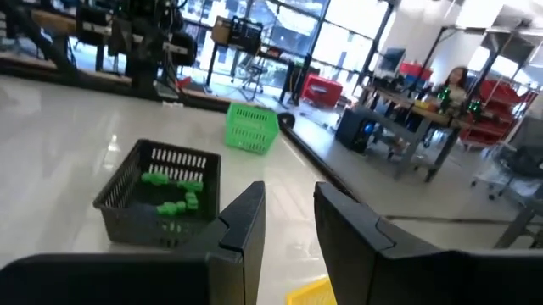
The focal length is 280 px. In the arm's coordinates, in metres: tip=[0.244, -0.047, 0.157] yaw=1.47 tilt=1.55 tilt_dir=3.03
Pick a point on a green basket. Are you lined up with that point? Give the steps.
Green basket: at (249, 131)
Spot straight below the gripper: below the picture
Gap right in the picture ≈ -0.013 m
Gap up in the picture ≈ 0.431 m
Picture right, in the arm's axes = (cos(yaw), sin(yaw)) = (cos(1.47), sin(1.47)) = (0.101, 0.995)
Picture up, in the arm's axes = (-sin(yaw), cos(yaw)) = (-0.995, 0.101)
Move = gap right · picture right + gap up · picture up = -0.013 · (0.101, 0.995) + 0.431 · (-0.995, 0.101) = (-0.430, 0.031) m
Goal = tip + move = (0.244, -0.047) + (-0.430, 0.031) = (-0.186, -0.016) m
Distance to move = √((-0.430)² + 0.031²) = 0.431 m
Lined up (within 0.02 m)? 0.431 ≥ 0.02, so no
